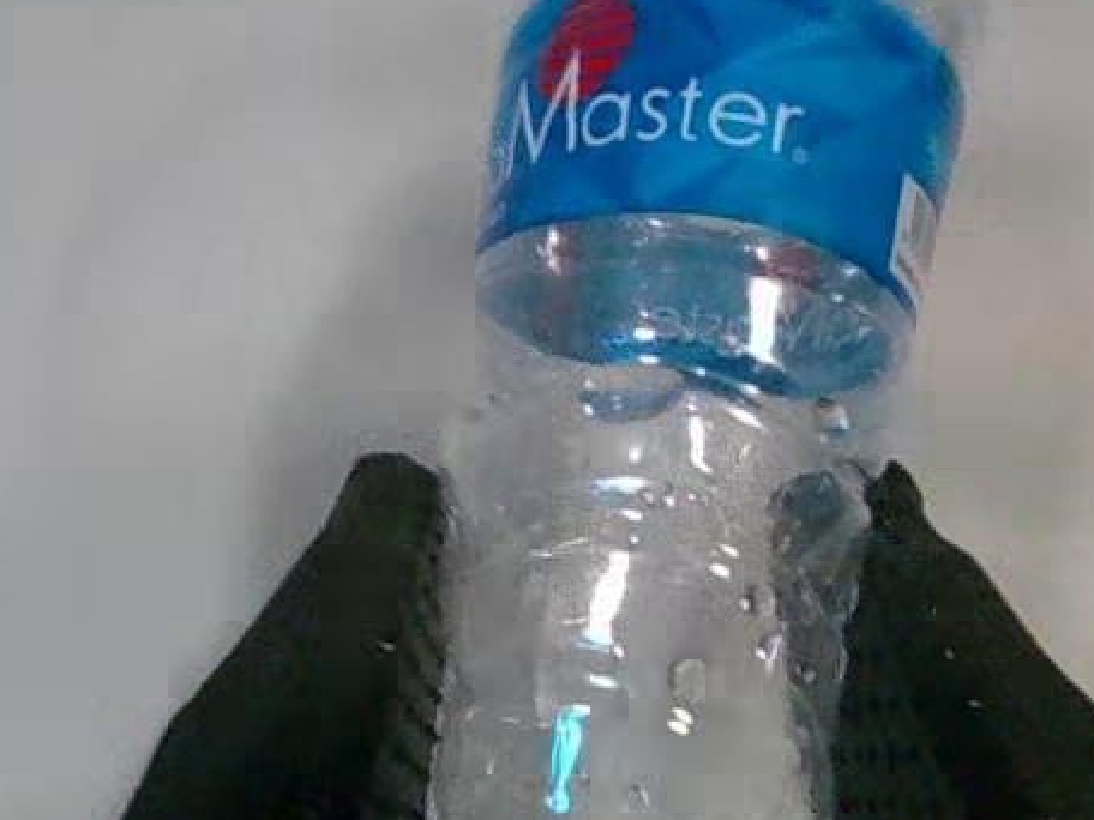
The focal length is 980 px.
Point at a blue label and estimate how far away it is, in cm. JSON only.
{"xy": [687, 75], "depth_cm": 8.9}
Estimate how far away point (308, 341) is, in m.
0.182
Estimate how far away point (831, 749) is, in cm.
8.4
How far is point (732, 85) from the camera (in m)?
0.089
